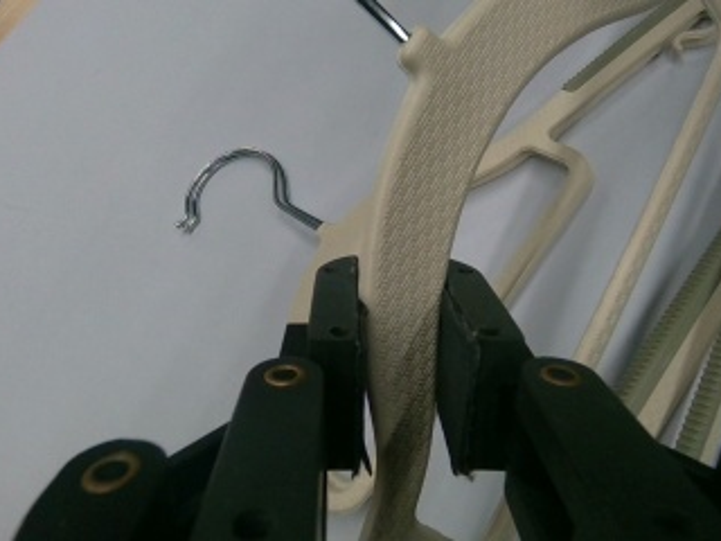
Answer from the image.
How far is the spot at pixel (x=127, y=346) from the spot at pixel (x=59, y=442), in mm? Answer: 47 mm
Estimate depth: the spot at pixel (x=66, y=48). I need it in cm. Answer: 31.2 cm
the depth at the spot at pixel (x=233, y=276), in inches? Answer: 8.3 in
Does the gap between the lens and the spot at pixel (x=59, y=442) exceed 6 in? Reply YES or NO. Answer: YES
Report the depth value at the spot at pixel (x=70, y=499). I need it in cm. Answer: 5.2 cm
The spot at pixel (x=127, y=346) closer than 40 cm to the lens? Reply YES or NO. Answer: YES
